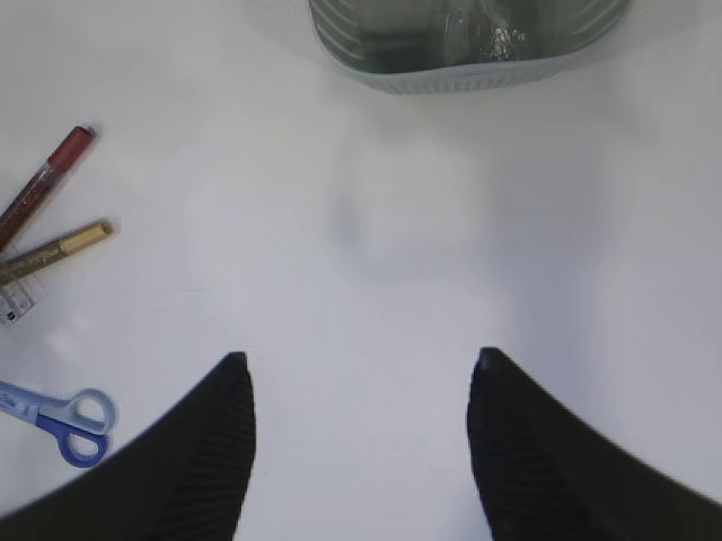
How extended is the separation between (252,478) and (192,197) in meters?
0.192

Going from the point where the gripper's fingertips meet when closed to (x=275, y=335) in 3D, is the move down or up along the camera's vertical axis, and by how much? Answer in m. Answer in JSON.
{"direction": "down", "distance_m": 0.031}

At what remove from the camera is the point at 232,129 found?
36.5 centimetres

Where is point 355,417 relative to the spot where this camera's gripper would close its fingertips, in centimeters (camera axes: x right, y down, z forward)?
(-0.4, 8.3, 23.8)

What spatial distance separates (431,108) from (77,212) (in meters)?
0.251

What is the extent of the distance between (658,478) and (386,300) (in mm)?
280

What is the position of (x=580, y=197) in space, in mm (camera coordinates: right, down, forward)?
(129, -31, 331)

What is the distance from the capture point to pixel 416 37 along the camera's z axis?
343 millimetres

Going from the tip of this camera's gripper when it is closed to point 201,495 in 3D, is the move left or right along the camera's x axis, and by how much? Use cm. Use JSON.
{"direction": "left", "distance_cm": 2.3}

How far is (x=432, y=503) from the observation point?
0.353 m

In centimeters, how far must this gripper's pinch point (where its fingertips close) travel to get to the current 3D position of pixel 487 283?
23.4

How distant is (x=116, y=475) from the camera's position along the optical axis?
0.073 meters

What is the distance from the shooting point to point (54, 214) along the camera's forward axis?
389 millimetres

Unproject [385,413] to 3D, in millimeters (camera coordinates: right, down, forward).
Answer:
(14, 105, 356)

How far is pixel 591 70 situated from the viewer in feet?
1.073

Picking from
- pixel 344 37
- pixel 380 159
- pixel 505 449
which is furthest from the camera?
pixel 380 159

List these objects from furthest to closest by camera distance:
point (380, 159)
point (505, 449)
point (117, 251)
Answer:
point (117, 251)
point (380, 159)
point (505, 449)

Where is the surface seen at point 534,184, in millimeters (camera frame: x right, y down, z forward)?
(103, -40, 335)

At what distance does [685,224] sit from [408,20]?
0.666 feet

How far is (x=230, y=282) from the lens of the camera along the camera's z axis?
37.0 cm

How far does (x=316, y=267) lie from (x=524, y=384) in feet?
0.872

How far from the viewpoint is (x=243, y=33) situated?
36.2cm

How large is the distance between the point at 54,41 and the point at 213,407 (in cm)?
38.7

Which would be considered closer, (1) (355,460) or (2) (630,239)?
(2) (630,239)

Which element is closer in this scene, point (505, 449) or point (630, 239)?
point (505, 449)

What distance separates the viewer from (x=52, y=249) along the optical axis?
37.6 cm

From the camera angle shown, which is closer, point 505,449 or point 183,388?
point 505,449
